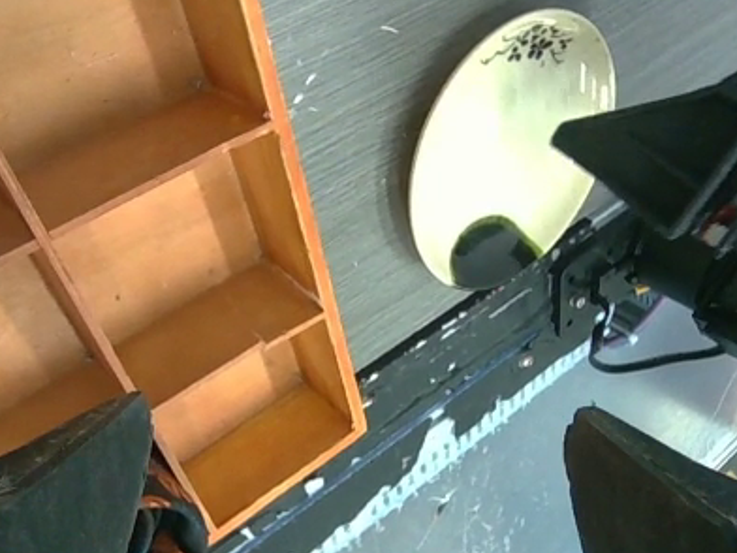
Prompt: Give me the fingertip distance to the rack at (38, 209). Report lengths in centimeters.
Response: Close to 13.5 centimeters.

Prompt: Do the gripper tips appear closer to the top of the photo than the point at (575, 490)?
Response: Yes.

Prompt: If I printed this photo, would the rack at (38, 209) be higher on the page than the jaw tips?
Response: Yes.

